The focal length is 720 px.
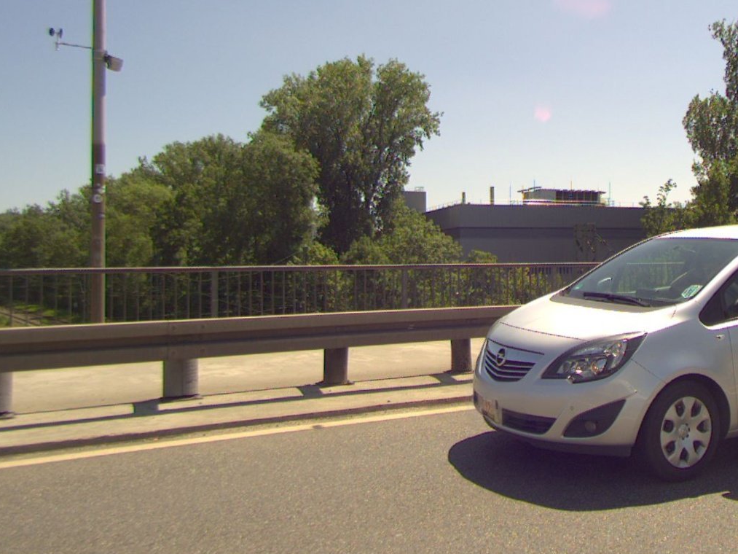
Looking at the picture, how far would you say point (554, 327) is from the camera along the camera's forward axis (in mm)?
4880

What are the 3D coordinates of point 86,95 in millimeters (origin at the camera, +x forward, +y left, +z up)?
(8905, 3170, 2029)

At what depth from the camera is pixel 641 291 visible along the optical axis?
195 inches

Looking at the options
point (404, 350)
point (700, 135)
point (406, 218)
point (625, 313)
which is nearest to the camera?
point (625, 313)

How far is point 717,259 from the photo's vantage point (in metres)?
6.06

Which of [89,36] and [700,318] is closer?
[700,318]

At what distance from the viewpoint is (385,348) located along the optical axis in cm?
860

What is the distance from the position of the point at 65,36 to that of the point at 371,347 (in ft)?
16.2

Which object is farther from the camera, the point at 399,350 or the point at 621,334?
the point at 399,350

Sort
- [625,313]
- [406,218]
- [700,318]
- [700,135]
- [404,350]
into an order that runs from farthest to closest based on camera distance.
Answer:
[700,135], [406,218], [404,350], [625,313], [700,318]

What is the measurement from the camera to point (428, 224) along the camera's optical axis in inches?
2515

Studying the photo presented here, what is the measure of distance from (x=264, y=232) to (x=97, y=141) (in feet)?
244

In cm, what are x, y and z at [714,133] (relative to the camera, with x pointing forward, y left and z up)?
(7039, -3649, 1460)

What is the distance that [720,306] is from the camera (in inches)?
172

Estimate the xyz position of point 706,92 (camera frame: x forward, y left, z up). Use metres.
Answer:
(71.18, -36.13, 18.92)

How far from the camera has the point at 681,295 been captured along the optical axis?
177 inches

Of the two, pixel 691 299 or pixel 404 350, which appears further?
pixel 404 350

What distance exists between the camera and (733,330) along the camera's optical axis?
4282 mm

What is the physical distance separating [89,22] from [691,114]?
74.3 meters

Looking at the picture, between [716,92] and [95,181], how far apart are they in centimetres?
7506

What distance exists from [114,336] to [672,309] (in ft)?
13.9

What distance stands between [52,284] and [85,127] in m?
1.78

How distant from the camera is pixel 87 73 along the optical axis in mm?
8980
